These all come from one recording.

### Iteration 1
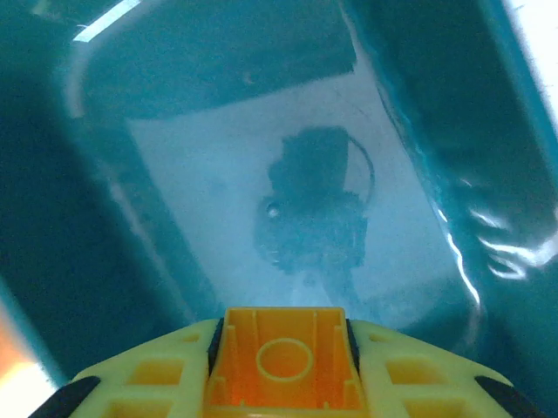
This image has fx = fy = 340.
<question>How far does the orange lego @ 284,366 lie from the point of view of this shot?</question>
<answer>It's about 8.3 centimetres away.</answer>
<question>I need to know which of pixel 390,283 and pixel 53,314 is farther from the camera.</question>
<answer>Looks like pixel 390,283.</answer>
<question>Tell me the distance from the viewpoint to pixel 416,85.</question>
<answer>Depth: 13.1 centimetres.</answer>

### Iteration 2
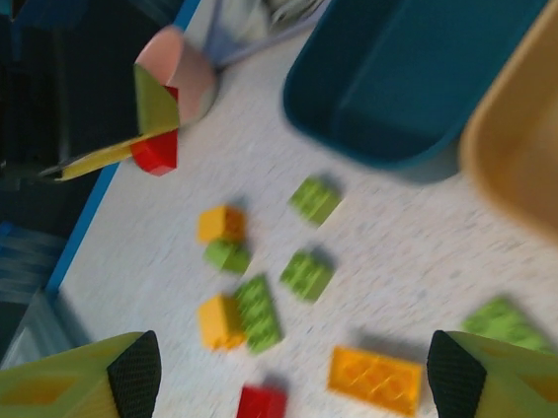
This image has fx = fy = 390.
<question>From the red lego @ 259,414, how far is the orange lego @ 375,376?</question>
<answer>It's about 10.2 centimetres.</answer>
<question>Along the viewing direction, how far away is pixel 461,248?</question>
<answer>Around 26.1 centimetres.</answer>
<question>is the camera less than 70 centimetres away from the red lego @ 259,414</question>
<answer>yes</answer>
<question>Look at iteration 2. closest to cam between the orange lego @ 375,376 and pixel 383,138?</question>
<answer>That would be the orange lego @ 375,376.</answer>

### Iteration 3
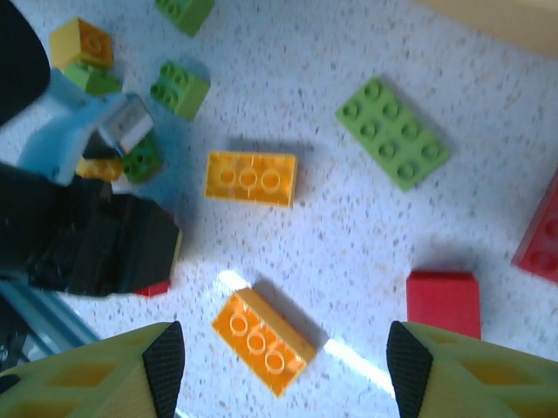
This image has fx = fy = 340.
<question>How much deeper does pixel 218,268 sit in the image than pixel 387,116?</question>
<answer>I'd say 5.8 centimetres.</answer>
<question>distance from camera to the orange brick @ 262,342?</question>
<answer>Somewhere near 21.1 centimetres.</answer>
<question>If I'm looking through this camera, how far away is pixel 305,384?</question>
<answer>Around 22.0 centimetres.</answer>
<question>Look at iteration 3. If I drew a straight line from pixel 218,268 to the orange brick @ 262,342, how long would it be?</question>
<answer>6.6 centimetres or so.</answer>
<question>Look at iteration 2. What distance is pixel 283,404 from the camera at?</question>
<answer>It's 30.5 centimetres away.</answer>
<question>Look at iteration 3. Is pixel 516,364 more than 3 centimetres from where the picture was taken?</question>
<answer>yes</answer>
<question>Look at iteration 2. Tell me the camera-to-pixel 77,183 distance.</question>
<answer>Depth: 66.9 centimetres.</answer>
